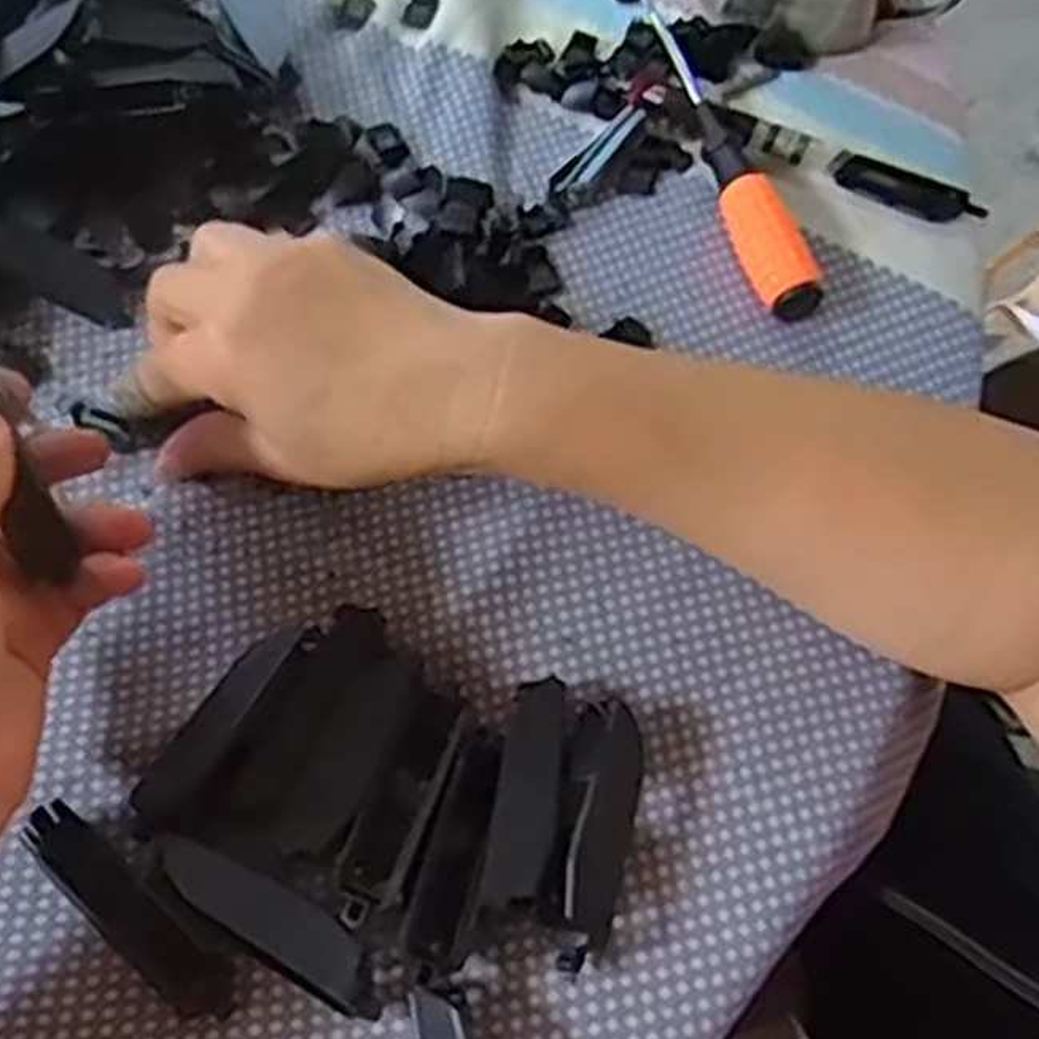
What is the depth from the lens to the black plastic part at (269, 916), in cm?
32.9
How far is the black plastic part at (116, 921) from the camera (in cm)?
33.0
